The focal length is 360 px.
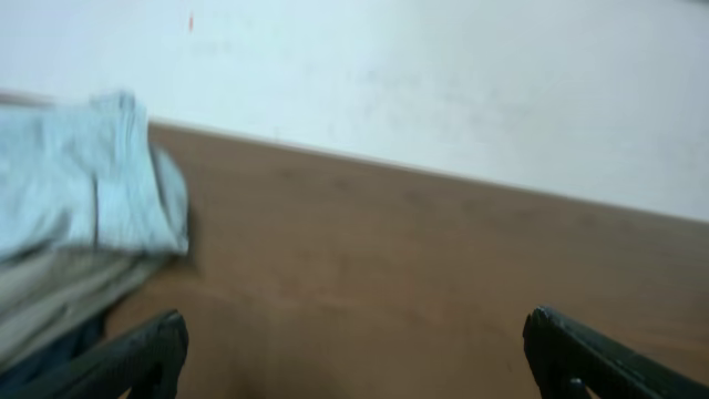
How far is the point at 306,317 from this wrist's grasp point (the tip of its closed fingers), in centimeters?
25.9

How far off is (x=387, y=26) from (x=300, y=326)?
1.461 ft

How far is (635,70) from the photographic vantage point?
0.585 metres

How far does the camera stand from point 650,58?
577mm

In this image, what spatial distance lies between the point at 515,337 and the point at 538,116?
40.3cm

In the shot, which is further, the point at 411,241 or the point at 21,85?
the point at 21,85

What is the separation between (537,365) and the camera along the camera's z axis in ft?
0.297

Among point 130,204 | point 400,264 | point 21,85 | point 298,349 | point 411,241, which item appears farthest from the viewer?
point 21,85

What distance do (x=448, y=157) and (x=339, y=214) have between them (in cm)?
26.4

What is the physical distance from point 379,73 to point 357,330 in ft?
1.324

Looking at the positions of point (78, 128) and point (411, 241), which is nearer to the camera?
point (78, 128)

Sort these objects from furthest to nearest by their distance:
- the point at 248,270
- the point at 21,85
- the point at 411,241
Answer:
the point at 21,85
the point at 411,241
the point at 248,270

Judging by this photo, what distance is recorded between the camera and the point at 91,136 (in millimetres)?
268

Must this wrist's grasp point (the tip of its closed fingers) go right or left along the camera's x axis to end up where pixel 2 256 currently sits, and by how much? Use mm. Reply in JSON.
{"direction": "left", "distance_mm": 208}

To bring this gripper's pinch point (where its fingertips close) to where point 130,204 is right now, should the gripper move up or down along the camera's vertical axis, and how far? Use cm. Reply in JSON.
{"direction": "up", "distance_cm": 3.1}

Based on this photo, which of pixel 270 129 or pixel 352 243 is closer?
pixel 352 243

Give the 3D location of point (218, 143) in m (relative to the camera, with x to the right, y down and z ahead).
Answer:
(-0.229, -0.093, 0.592)

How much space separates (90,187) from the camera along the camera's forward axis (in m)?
0.249

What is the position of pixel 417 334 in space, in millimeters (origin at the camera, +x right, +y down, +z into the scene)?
(58, 131, 350)

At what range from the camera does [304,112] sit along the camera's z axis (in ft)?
1.981

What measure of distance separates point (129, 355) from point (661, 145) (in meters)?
0.850

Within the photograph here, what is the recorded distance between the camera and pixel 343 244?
44.1 centimetres

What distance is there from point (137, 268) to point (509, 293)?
15.63 inches

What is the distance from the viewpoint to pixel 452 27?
1.789 feet

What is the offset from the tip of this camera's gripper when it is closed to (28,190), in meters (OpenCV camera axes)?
(-0.209, -0.040, 0.132)

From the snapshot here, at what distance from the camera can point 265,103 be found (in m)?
0.596

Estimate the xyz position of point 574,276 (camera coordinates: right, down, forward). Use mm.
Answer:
(298, 105, 491)
